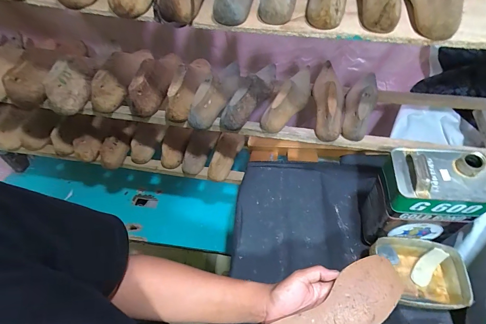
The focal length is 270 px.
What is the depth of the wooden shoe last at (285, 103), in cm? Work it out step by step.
Edges: (308, 68), (268, 132)
Physical size ≈ 18.0 cm
Size in pixels = √((308 - 268)² + (132 - 68)²) = 75 px
Distance = focal length × physical size / size in pixels = 270 × 18.0 / 75 = 64.8 cm
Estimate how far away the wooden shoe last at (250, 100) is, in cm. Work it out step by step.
Edges: (275, 65), (221, 126)
Physical size ≈ 19.4 cm
Size in pixels = √((275 - 221)² + (126 - 65)²) = 81 px
Distance = focal length × physical size / size in pixels = 270 × 19.4 / 81 = 64.7 cm
